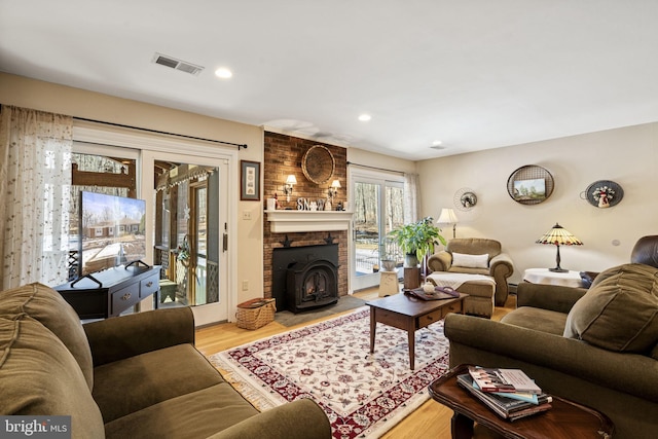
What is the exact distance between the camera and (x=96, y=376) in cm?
148

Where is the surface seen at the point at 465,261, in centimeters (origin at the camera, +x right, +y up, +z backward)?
(214, -66, -471)

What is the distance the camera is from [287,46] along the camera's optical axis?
7.03 ft

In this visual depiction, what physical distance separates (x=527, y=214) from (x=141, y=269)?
5384mm

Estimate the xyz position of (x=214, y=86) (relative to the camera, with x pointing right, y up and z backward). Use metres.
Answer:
(-1.05, 1.22, -2.76)

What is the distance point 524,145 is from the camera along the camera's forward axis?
16.0ft

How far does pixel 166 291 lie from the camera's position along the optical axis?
3.51 meters

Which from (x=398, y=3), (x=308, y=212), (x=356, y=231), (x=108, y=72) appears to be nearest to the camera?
(x=398, y=3)

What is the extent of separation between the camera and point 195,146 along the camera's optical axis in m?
3.45

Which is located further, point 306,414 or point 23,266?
point 23,266

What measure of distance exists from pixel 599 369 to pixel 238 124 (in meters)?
3.84

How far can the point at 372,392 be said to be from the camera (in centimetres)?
219

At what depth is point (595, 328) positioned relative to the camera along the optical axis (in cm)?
141

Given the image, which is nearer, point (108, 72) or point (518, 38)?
point (518, 38)

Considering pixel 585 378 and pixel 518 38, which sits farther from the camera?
pixel 518 38

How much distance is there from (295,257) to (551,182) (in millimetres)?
4045

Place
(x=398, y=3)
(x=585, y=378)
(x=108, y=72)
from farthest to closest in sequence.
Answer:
(x=108, y=72), (x=398, y=3), (x=585, y=378)

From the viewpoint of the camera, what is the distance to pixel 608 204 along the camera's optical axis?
4.11m

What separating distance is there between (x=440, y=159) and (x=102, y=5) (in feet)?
17.9

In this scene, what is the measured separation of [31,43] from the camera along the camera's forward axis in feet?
6.80

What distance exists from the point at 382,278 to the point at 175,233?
309cm

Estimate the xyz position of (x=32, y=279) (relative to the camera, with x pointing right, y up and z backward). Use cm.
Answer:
(-240, -48, -243)

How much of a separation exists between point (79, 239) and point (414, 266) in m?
4.36
